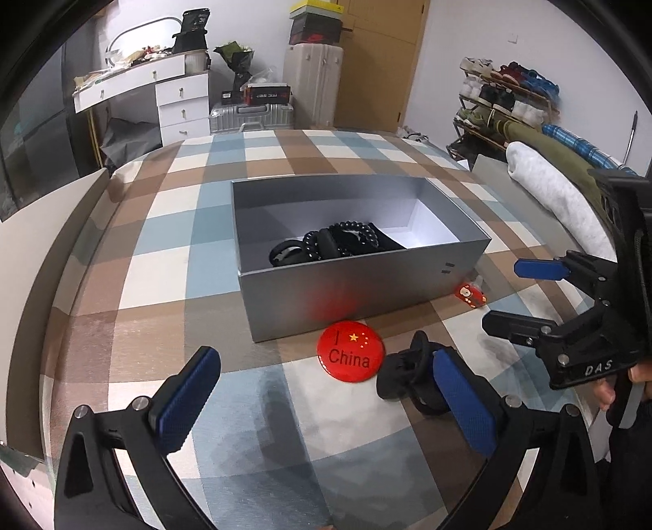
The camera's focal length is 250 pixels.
What distance separates the point at x=276, y=105 from the camera? Give it in cm. Number only.

113

depth of the point at x=401, y=294
Give it in cm. Number only.

17

is the camera less than 20 centimetres away from the point at x=325, y=464

Yes

